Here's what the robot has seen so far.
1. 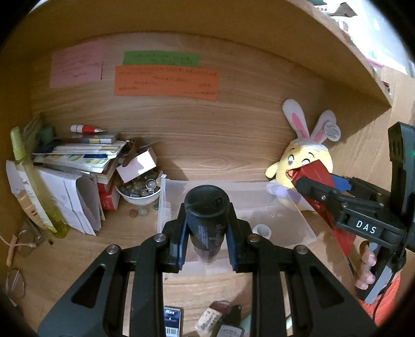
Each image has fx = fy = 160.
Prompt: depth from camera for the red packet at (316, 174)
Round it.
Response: 6 inches or so.

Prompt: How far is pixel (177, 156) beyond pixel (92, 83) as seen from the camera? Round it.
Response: It's 5 inches deeper.

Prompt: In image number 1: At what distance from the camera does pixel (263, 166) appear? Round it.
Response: The depth is 17 inches.

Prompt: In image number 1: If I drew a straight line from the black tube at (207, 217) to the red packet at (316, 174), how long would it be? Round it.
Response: Somewhere around 6 inches.

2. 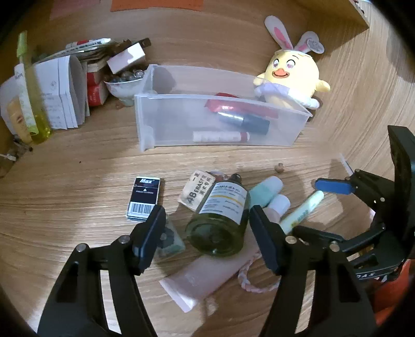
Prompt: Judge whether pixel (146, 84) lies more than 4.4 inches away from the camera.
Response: yes

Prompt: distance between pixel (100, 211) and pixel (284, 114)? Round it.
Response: I get 10 inches.

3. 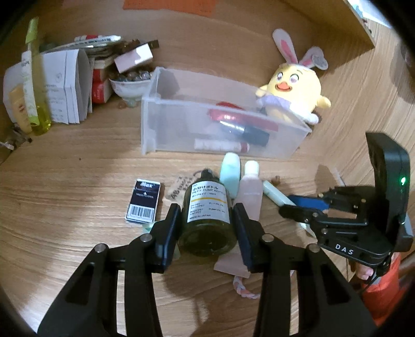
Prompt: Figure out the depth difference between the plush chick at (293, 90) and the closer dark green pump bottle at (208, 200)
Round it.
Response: It's 8 inches deeper.

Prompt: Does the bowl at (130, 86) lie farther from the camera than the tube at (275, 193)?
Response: yes

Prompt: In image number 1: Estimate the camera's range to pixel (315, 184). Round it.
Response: Its depth is about 5 inches.

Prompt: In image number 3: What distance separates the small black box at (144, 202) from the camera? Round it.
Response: Maybe 6 inches.

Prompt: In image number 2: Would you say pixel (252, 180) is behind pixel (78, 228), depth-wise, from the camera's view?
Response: yes

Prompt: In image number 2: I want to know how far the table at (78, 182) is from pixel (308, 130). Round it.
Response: It's about 18 inches.

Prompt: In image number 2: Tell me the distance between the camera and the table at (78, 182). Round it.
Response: The table at (78, 182) sits about 6 inches away.

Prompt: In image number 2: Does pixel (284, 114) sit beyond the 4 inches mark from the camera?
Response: yes

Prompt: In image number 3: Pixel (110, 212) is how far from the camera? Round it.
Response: Estimated at 5 inches.

